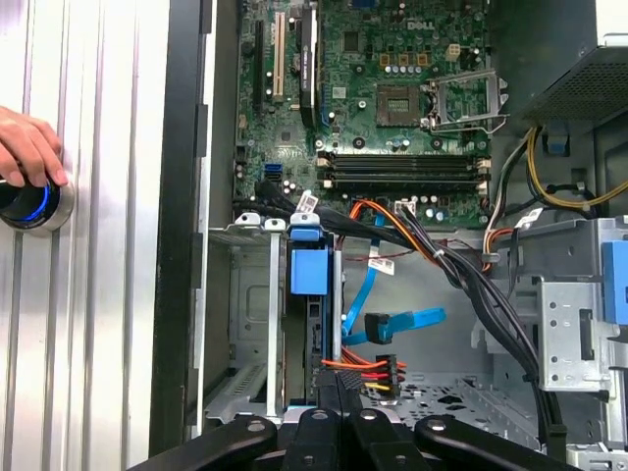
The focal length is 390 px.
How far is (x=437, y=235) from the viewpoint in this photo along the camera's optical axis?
37.5 cm

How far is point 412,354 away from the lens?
0.38m

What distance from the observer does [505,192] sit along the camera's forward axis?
1.206ft

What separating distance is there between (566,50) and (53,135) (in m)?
0.46

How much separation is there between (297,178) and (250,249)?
8.4 cm

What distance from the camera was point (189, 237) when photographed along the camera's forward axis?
0.22m

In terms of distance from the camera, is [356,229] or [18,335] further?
[18,335]

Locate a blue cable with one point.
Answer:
[392,325]

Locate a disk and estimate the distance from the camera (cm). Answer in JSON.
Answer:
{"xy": [312, 293], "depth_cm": 23.0}

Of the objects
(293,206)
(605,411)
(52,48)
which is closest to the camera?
(605,411)

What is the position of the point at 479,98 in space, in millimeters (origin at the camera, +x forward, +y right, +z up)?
(375, 163, 137)

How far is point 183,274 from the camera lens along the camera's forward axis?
21.5 centimetres

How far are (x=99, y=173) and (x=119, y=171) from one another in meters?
0.02

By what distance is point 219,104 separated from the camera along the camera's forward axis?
31.4 cm

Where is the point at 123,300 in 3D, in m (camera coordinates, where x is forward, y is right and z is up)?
(0.394, -0.192, -0.062)

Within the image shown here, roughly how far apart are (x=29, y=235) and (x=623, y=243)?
0.50 metres

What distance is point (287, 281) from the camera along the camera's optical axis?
9.20 inches

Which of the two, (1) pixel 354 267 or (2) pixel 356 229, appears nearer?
(2) pixel 356 229

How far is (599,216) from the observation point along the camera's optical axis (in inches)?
14.46
